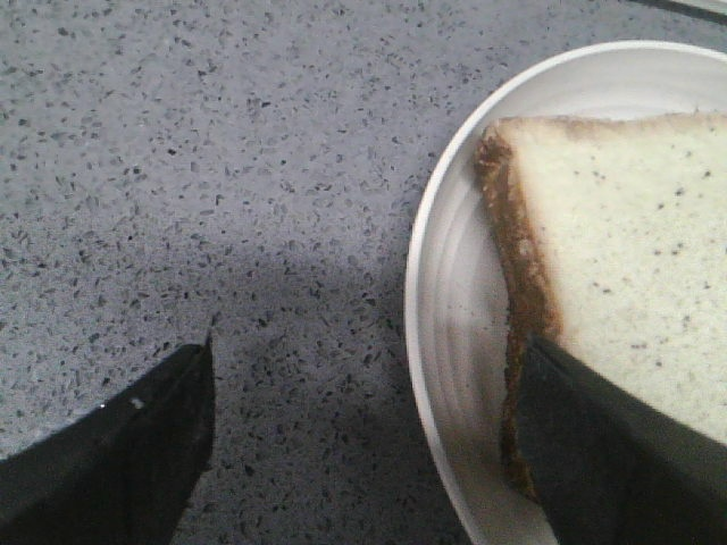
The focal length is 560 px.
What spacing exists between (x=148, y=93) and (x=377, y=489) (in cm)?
13.7

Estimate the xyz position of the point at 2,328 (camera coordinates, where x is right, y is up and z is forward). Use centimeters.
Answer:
(-9.5, -2.1, 14.8)

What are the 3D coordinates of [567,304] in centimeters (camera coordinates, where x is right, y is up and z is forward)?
(4.8, -1.4, 13.4)

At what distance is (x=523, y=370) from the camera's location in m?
0.110

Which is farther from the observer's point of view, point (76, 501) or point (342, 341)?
point (342, 341)

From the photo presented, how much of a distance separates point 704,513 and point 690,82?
0.585 ft

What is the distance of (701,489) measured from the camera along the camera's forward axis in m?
0.065

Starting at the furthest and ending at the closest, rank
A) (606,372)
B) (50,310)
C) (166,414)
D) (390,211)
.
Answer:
(390,211)
(50,310)
(606,372)
(166,414)

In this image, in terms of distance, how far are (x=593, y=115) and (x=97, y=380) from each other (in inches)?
7.00

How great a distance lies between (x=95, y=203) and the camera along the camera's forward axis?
0.533ft

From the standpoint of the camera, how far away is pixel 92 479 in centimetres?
6.9

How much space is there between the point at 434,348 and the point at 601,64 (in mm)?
111

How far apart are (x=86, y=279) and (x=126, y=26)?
0.084 meters

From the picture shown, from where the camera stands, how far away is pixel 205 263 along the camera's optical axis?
16.4cm

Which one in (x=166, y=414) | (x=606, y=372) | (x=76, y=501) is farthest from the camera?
(x=606, y=372)

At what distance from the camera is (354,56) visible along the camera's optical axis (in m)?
0.196

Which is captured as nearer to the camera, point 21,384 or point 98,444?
point 98,444

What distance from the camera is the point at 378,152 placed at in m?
0.186

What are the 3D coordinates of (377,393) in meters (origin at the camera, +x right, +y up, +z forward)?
(0.004, -0.043, 0.162)

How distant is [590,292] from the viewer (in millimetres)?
135

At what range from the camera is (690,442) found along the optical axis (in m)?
0.074

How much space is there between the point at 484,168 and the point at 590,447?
93mm

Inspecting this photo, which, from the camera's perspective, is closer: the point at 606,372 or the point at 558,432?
the point at 558,432
